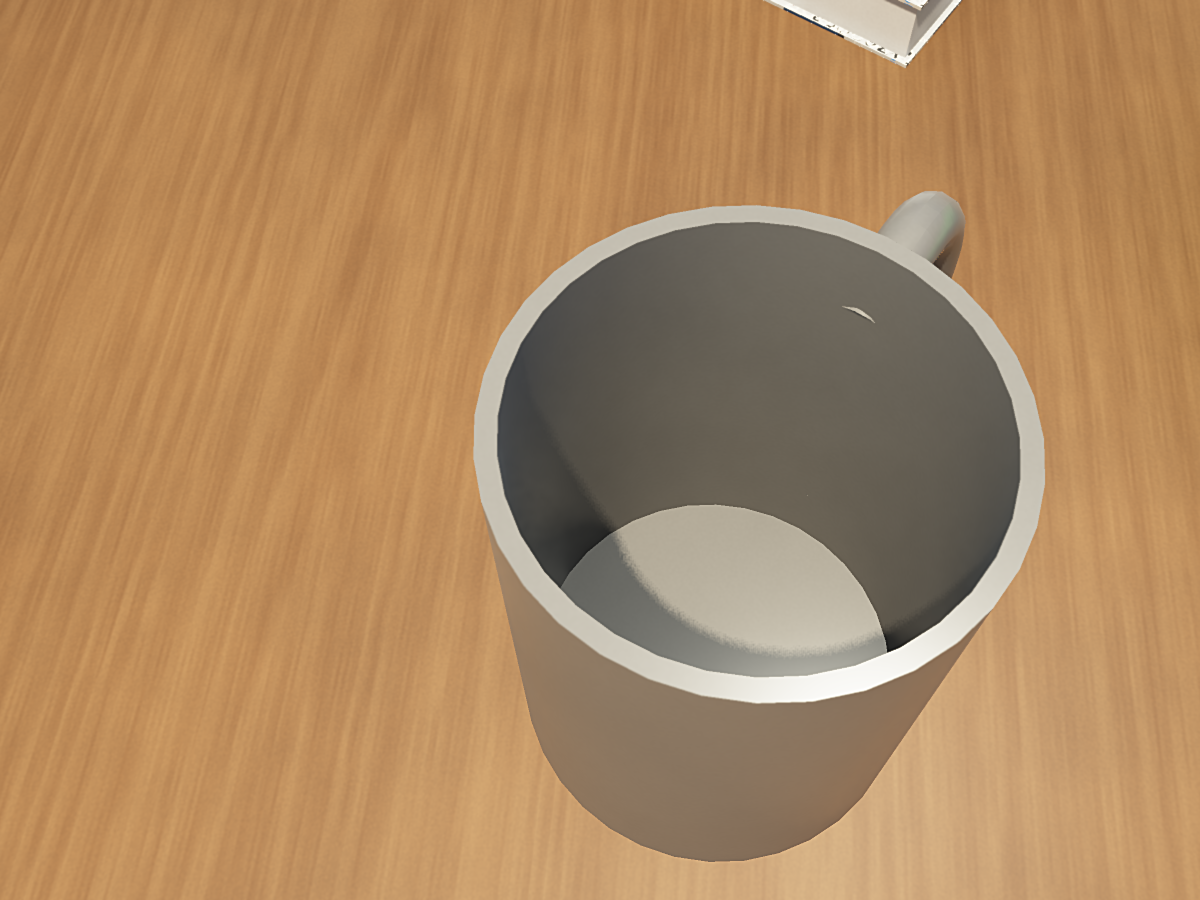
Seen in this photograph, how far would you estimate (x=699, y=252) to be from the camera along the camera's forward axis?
7.18 inches

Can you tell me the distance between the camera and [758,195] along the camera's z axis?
30.0 centimetres

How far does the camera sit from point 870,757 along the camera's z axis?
184 millimetres

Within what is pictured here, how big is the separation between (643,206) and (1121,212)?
113mm

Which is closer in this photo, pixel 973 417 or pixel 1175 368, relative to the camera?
pixel 973 417

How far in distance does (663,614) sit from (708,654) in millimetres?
12

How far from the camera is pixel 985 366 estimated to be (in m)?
0.168

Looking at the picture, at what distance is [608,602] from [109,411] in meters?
0.119

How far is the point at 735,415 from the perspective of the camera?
22.4 cm

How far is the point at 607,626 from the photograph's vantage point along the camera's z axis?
0.244 m

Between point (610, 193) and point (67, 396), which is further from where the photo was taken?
point (610, 193)

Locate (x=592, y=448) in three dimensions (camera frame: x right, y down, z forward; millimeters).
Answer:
(-1, 0, 217)

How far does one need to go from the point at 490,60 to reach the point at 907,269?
0.182 m

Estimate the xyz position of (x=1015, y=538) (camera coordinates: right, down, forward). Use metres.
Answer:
(0.051, 0.011, 0.153)

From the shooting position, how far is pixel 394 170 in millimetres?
306

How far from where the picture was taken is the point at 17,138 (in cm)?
31.3

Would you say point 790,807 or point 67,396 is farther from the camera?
point 67,396
